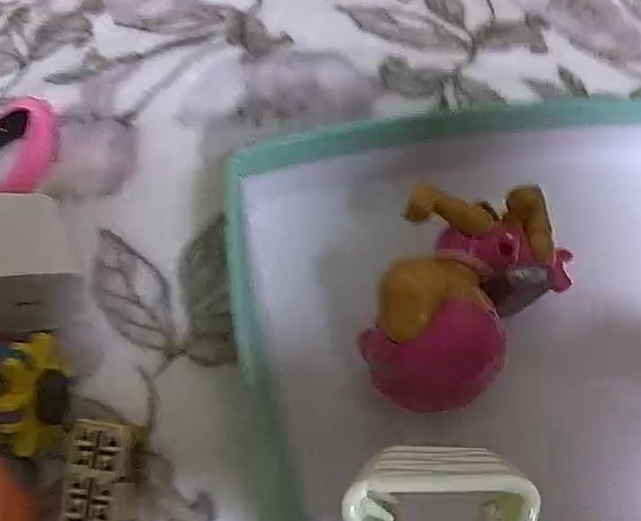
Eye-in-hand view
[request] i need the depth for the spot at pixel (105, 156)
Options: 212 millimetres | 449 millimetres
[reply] 212 millimetres
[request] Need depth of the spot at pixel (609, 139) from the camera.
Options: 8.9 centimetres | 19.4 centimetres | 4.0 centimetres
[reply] 19.4 centimetres
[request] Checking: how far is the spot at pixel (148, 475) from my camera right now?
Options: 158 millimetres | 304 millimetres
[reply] 158 millimetres
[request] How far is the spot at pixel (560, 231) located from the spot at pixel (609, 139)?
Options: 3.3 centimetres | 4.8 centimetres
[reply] 4.8 centimetres
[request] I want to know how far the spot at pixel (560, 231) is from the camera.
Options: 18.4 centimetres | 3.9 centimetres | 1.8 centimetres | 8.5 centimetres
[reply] 18.4 centimetres
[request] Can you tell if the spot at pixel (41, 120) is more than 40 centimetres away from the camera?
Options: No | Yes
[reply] No
